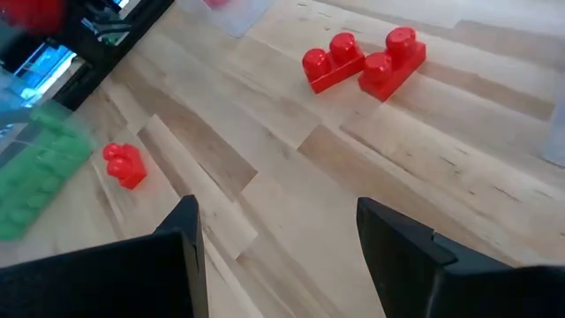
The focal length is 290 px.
The maximum extent of the red two-stud block at (124, 168) is roughly 0.063m.
The camera is separated from the red two-stud block at (124, 168) by 0.367m.
